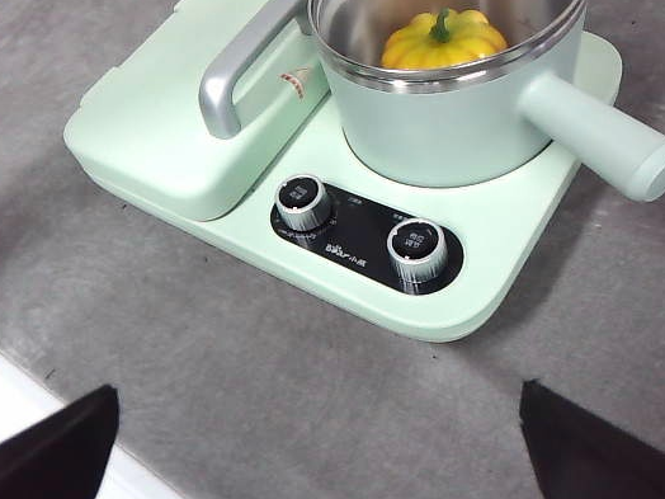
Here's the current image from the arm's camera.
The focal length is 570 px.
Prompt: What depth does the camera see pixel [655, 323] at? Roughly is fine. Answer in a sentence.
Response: The camera sees pixel [655, 323] at a depth of 34 centimetres.

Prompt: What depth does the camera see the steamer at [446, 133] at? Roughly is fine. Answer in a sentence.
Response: The camera sees the steamer at [446, 133] at a depth of 33 centimetres.

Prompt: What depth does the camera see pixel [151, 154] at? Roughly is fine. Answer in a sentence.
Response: The camera sees pixel [151, 154] at a depth of 40 centimetres.

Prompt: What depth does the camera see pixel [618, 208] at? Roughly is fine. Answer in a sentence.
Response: The camera sees pixel [618, 208] at a depth of 39 centimetres.

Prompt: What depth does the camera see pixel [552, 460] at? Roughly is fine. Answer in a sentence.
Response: The camera sees pixel [552, 460] at a depth of 11 centimetres.

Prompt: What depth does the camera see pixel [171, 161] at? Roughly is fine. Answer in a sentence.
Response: The camera sees pixel [171, 161] at a depth of 39 centimetres.

